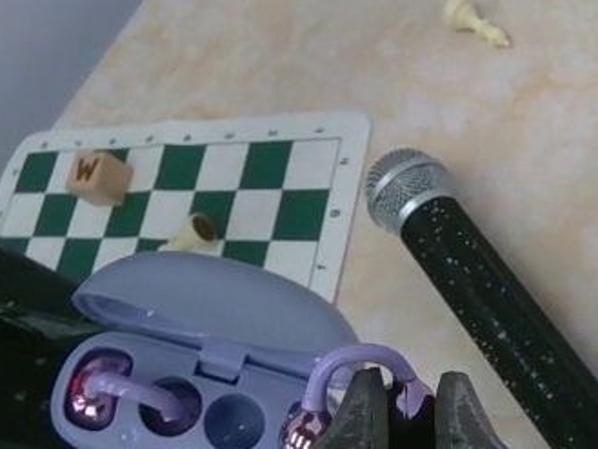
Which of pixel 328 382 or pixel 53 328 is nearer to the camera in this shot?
pixel 328 382

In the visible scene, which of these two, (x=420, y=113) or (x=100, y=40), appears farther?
(x=100, y=40)

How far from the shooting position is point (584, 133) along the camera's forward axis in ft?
1.456

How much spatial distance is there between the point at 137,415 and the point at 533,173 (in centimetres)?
33.6

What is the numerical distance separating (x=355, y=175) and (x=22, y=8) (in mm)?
354

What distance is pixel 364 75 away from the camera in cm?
54.7

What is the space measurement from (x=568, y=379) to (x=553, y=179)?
133 millimetres

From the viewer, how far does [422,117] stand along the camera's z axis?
1.668 ft

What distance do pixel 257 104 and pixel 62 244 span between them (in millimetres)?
182

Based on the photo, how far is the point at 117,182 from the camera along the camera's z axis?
608 millimetres

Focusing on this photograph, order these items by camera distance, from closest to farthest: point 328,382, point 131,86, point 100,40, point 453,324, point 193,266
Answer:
point 328,382
point 193,266
point 453,324
point 131,86
point 100,40

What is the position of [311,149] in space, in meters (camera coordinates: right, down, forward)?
(0.011, -0.050, 0.542)

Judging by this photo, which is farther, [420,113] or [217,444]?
[420,113]

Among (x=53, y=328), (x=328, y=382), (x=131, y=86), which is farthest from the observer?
(x=131, y=86)

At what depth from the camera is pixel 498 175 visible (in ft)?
1.515

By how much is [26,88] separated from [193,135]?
210mm

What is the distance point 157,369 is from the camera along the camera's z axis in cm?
17.5

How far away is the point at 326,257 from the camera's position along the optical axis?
50.0 centimetres

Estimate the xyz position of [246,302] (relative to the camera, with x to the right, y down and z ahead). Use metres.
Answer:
(-0.010, 0.016, 0.167)

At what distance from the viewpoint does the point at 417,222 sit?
43.0 centimetres

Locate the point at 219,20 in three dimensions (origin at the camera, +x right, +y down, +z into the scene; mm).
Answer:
(-58, -158, 646)

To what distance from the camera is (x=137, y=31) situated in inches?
27.23
